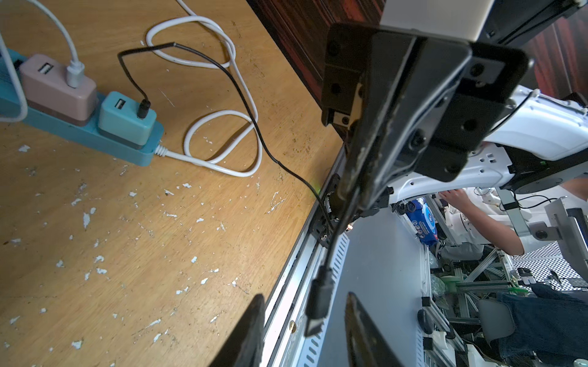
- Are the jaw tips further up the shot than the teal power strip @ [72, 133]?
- No.
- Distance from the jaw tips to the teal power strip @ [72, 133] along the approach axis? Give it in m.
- 0.151 metres.
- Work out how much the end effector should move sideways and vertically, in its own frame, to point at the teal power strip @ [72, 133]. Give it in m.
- Left: 0.236 metres, up: 0.038 metres.
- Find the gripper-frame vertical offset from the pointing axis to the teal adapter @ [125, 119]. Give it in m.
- Up: 0.052 metres.
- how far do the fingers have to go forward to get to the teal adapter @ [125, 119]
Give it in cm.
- 14.3 centimetres.
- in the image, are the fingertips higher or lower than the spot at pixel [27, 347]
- Higher.
